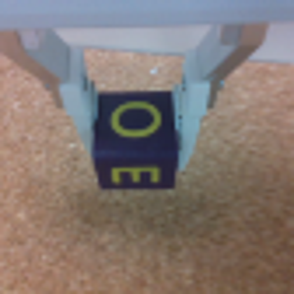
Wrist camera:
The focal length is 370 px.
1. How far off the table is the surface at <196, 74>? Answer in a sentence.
Its height is 11.7 cm.
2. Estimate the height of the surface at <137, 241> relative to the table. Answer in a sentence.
It's 0.0 cm up.
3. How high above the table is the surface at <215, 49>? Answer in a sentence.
It's 13.1 cm up.
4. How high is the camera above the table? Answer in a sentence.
The camera is at 21.7 cm.
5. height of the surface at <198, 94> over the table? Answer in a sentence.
It's 11.0 cm up.
